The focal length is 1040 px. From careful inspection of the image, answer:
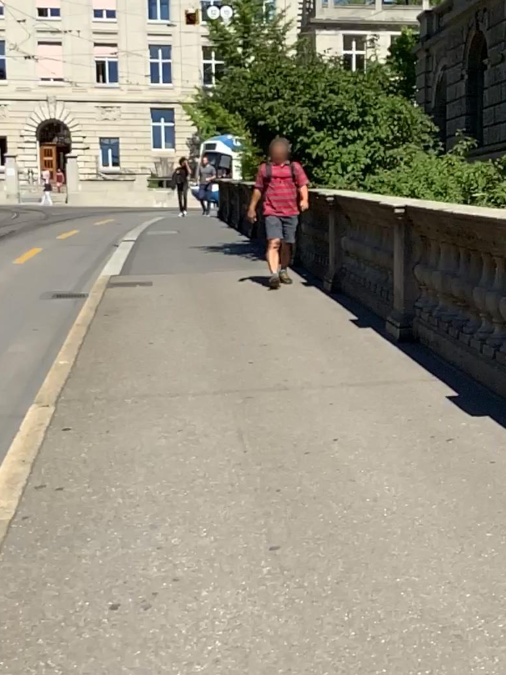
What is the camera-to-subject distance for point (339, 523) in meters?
4.10

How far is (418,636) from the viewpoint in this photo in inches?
123

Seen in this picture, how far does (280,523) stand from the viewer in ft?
13.6

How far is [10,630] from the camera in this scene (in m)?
3.31

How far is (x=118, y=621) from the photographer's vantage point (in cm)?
333

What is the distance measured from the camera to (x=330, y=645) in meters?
3.09

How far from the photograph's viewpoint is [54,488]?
466 centimetres

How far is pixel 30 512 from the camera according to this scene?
4.37m
